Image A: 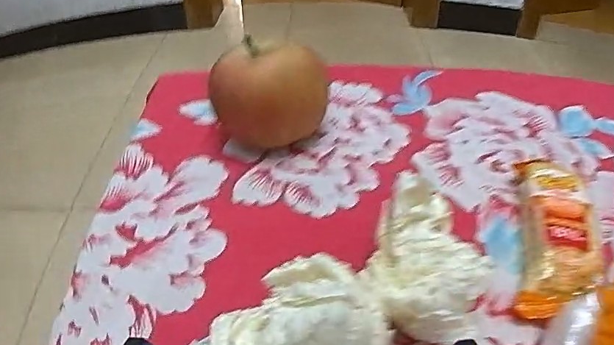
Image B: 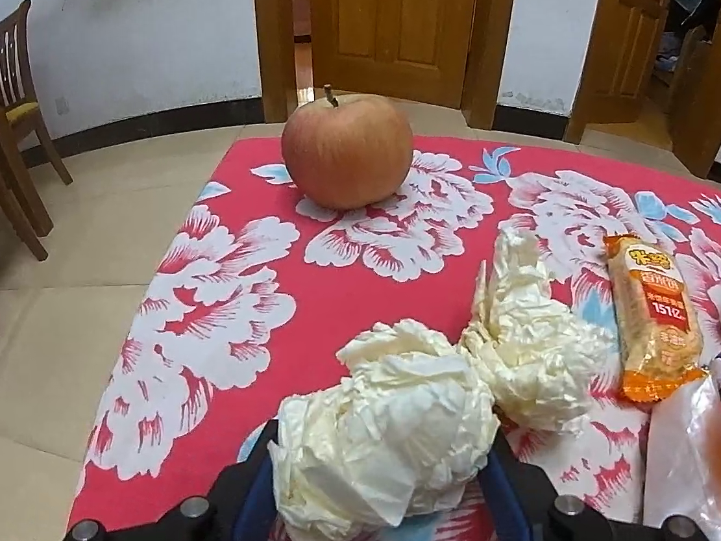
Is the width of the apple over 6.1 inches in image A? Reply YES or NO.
NO.
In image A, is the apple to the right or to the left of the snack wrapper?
left
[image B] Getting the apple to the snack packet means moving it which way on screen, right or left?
right
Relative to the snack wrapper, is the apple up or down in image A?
up
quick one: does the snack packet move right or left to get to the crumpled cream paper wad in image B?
left
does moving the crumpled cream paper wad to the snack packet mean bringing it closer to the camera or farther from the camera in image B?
farther
